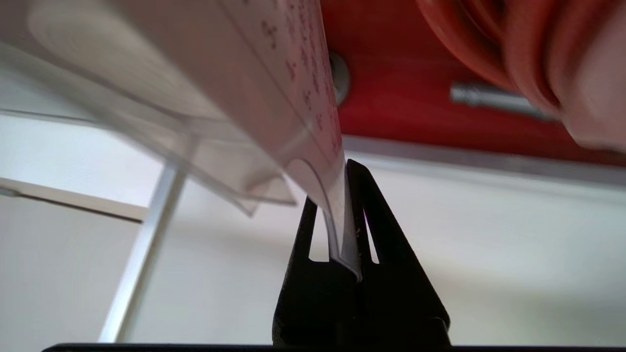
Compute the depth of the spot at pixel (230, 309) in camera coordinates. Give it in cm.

45.8 cm

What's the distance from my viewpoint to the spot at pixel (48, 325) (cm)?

62.2 cm

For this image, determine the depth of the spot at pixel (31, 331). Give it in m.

0.629 m

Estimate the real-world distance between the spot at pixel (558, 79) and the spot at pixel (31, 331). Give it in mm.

904 mm

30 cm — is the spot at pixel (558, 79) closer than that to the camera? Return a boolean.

true

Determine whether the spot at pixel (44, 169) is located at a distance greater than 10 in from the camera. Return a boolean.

true

